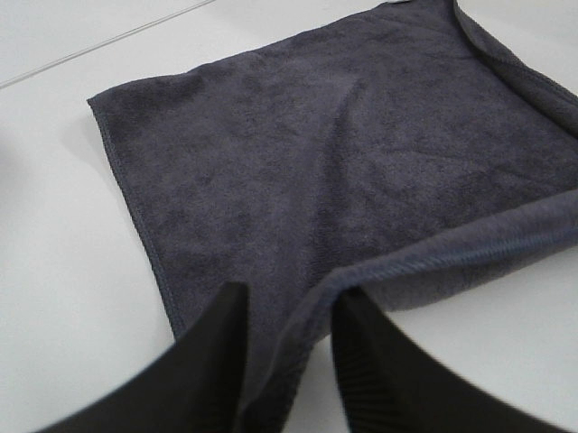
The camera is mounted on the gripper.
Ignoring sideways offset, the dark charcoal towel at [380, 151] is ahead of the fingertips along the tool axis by 17.6 cm.
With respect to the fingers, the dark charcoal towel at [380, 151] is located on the right.
